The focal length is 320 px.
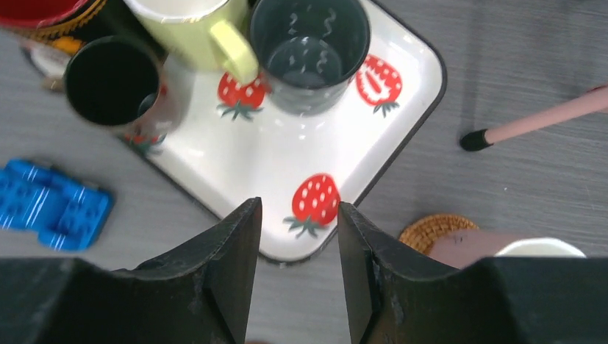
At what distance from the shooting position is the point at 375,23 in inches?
12.76

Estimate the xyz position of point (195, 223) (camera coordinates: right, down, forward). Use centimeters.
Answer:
(-10.3, 4.9, 29.9)

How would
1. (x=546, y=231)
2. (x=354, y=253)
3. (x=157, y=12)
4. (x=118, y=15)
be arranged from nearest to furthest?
(x=354, y=253) < (x=157, y=12) < (x=118, y=15) < (x=546, y=231)

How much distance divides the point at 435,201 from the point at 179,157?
0.834 feet

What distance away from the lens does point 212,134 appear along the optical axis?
0.307 metres

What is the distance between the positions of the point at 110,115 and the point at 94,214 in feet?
0.297

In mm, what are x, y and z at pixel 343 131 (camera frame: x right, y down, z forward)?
(39, -40, 314)

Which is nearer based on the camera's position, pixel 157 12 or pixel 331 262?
pixel 157 12

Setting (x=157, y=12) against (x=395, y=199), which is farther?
(x=395, y=199)

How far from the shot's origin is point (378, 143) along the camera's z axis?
0.314 m

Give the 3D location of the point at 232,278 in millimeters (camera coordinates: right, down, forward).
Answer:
(-21, 31, 93)

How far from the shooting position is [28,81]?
0.304 m

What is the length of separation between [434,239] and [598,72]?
0.261m

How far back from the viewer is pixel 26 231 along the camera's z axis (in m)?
0.289

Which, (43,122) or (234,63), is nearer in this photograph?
(234,63)

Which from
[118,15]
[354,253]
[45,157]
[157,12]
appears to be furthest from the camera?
[45,157]

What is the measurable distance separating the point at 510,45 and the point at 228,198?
13.27 inches

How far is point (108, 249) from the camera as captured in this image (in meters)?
0.292

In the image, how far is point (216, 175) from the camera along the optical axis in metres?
0.303

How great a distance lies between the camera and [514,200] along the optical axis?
321 mm

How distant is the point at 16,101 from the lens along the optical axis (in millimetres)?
301

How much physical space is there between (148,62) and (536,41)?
0.386 metres

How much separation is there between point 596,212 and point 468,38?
0.223 metres
